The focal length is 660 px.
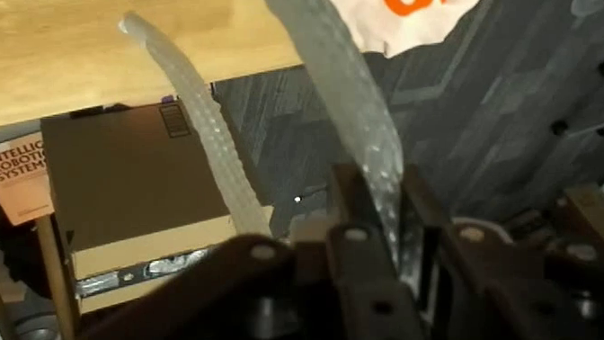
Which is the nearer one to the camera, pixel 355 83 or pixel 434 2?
pixel 355 83

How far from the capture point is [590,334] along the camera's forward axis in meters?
0.10

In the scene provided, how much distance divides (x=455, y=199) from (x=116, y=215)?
2.87m

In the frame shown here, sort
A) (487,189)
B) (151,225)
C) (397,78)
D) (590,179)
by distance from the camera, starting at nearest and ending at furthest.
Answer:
(151,225) → (397,78) → (487,189) → (590,179)

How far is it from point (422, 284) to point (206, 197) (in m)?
0.96

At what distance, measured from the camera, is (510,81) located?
2.88 m

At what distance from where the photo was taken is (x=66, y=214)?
3.322 feet

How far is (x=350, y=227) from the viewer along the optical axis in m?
0.13

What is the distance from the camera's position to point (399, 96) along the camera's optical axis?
8.603ft

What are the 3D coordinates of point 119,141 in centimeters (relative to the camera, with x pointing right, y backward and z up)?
(-32.0, -113.9, 5.0)

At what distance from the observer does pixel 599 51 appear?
2.98 meters

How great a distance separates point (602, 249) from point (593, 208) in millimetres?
4432

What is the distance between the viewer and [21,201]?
4.093ft

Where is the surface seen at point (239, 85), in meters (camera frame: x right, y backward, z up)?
(-0.210, -2.187, 0.282)

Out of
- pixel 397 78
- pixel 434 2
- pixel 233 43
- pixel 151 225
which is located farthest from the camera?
pixel 397 78

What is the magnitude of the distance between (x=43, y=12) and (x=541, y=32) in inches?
96.83

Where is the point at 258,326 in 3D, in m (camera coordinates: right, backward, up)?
(-0.008, -0.121, -0.028)

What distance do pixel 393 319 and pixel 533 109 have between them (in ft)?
10.73

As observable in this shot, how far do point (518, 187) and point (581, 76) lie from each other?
3.151ft

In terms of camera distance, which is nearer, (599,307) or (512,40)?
(599,307)

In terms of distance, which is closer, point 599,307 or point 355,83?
point 599,307

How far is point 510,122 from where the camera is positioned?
3191 millimetres

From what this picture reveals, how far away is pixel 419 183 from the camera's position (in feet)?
0.52
